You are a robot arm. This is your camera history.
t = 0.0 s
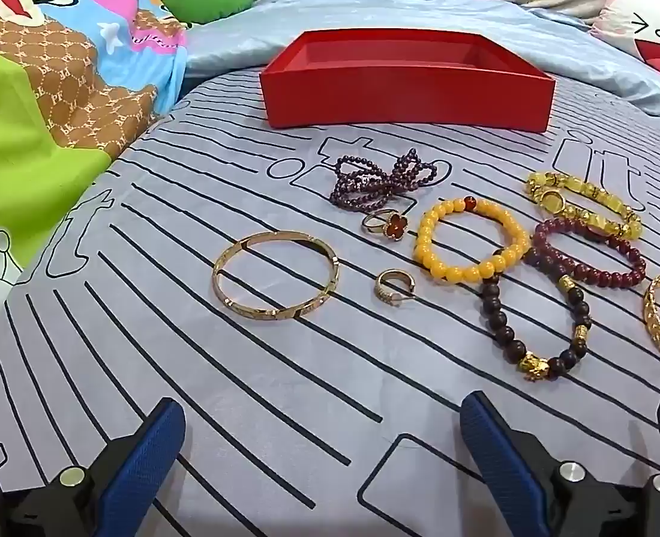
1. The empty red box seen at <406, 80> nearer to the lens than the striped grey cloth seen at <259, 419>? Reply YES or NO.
NO
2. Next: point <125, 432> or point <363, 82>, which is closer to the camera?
Point <125, 432> is closer to the camera.
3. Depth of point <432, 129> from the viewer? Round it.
0.27 m, roughly.
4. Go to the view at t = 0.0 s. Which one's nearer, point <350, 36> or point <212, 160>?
It's point <212, 160>.
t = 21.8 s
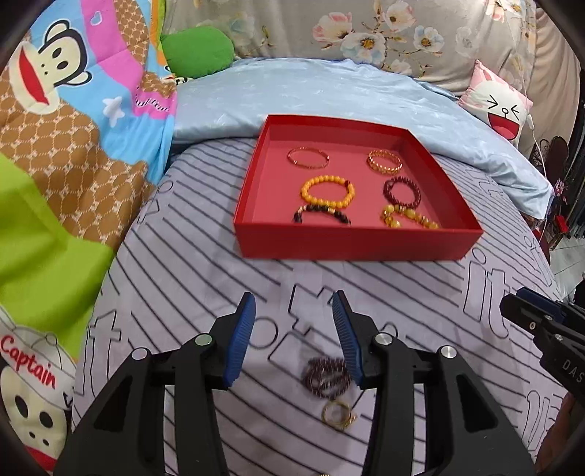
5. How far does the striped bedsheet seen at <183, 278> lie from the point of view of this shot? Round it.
0.19 m from the camera.
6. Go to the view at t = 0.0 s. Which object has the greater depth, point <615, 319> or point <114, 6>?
Point <114, 6>, it's more distant.
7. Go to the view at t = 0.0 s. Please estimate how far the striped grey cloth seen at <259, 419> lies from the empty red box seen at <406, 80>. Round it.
roughly 0.25 m
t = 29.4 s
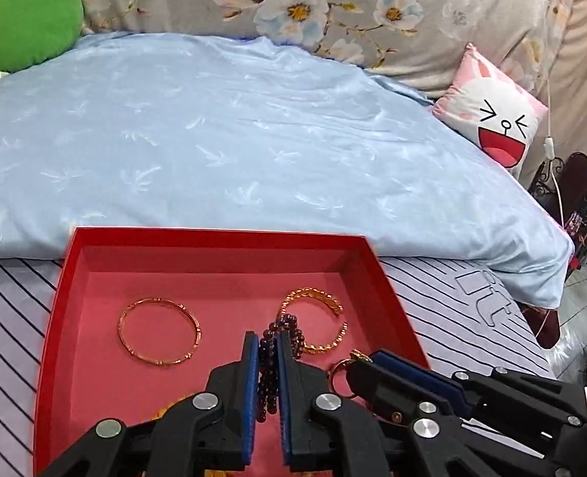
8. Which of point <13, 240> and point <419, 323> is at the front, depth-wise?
It looks like point <13, 240> is nearer.
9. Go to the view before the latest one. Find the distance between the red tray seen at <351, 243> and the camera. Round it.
0.18 m or so.
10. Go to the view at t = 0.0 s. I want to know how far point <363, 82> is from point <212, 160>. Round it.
They're about 0.13 m apart.
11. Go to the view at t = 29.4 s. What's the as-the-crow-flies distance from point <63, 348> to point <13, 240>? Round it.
Around 0.11 m.
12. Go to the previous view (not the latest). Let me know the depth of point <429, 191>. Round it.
0.27 m, roughly.
